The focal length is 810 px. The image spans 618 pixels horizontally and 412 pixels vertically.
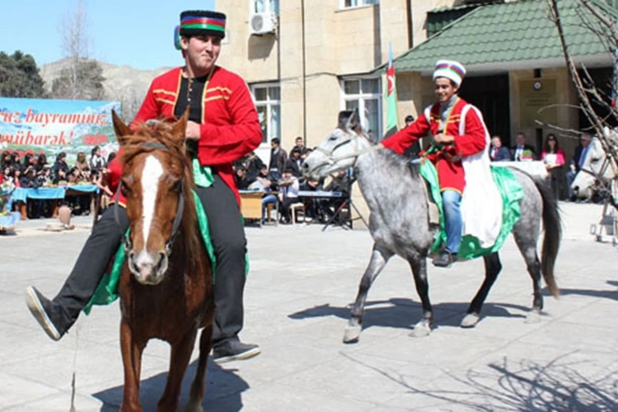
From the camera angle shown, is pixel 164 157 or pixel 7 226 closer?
pixel 164 157

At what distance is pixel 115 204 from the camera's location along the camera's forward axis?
449 centimetres

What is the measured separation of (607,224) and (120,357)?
11437 mm

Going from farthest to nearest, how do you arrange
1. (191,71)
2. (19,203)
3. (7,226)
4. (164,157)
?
(19,203)
(7,226)
(191,71)
(164,157)

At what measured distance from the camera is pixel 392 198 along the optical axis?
7789 mm

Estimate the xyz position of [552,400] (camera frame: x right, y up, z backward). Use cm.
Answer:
(168, -134, -561)

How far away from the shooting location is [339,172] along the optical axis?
8.16 m

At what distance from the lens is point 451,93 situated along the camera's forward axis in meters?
7.93

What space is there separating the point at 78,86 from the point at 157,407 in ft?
183

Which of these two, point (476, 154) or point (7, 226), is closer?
point (476, 154)

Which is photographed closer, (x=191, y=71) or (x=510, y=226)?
(x=191, y=71)

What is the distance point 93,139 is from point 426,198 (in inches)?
846

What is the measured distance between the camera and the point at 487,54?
1877 cm

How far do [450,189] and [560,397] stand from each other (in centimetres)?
264

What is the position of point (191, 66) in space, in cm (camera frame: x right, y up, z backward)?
(-75, 89, -520)

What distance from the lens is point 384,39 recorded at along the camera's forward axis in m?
22.8

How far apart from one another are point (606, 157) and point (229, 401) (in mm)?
3140

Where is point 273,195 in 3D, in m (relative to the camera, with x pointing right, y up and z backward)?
(-0.90, 0.26, -20.72)

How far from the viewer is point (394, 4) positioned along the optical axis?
22.5 meters

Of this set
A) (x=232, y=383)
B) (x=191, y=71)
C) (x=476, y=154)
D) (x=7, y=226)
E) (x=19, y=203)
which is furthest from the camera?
(x=19, y=203)

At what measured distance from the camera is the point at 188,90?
5.19m

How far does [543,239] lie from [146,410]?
17.2ft

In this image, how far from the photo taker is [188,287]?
176 inches
